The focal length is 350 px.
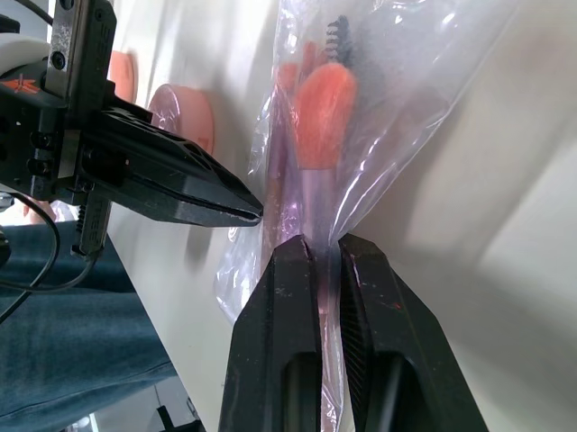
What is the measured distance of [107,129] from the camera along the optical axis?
0.129 meters

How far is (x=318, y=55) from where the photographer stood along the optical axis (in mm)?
96

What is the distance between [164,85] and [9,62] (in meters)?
0.062

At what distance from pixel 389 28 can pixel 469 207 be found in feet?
0.149

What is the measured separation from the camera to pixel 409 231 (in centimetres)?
8.4

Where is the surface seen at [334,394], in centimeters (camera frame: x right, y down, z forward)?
(1.2, 4.8, 9.3)

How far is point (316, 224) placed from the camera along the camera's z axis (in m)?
0.090

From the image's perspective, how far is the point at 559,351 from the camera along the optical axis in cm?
6.6

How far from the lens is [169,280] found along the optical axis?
0.684ft

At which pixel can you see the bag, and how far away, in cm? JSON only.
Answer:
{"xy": [317, 202], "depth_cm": 9.0}

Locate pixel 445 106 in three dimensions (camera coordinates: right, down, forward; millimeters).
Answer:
(34, -23, 77)

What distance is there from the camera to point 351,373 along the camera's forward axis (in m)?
0.074

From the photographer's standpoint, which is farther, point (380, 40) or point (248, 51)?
point (248, 51)

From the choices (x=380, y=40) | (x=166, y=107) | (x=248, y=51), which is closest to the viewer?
(x=380, y=40)

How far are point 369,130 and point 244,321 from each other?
0.052m

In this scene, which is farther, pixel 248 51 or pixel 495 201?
pixel 248 51

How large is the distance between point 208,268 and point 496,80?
0.452 ft

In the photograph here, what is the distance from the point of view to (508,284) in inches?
2.83
